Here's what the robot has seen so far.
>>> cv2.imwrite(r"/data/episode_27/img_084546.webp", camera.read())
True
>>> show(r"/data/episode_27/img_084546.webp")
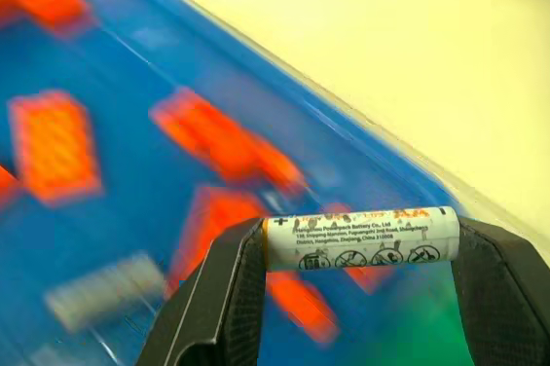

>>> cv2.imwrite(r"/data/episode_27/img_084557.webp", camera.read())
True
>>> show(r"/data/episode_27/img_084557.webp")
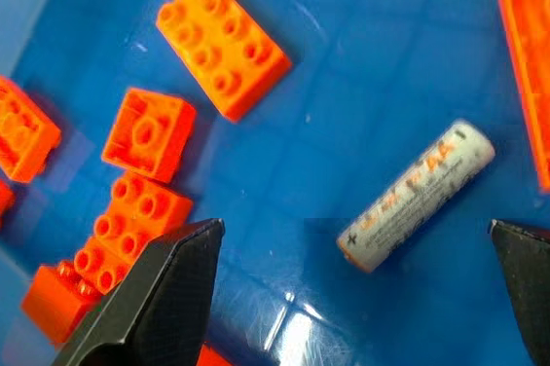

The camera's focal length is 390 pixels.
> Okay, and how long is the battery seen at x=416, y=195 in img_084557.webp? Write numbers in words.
Five centimetres
